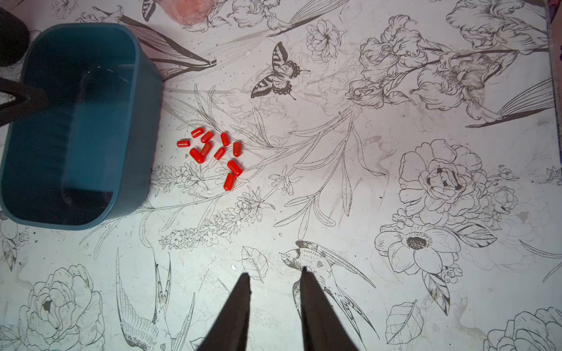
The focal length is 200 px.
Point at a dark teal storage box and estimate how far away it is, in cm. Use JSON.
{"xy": [77, 160], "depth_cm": 30.9}
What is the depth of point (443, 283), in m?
0.24
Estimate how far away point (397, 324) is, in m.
0.24
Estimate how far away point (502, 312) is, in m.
0.23
